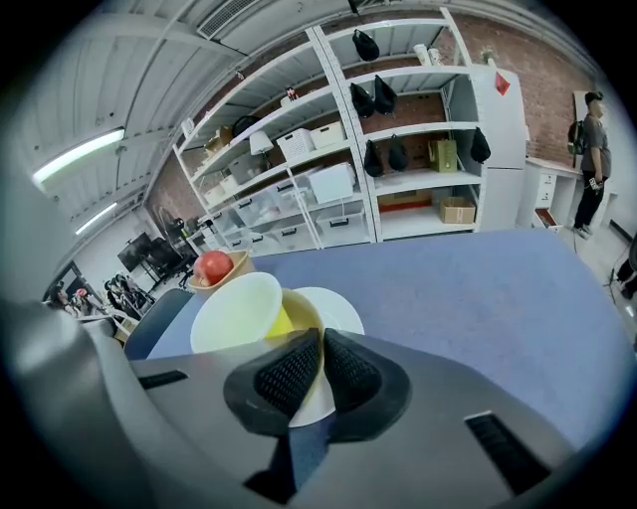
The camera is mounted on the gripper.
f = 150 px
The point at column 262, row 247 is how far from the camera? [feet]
5.8 feet

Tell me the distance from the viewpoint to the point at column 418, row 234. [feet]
4.0 feet

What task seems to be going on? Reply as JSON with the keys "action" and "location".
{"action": "handling tableware with a gripper", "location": "blue table"}

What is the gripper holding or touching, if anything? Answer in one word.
Bowl

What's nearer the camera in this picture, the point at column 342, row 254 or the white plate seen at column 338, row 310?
The white plate seen at column 338, row 310

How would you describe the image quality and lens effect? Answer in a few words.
Fisheye distortion, dark corners, slightly soft

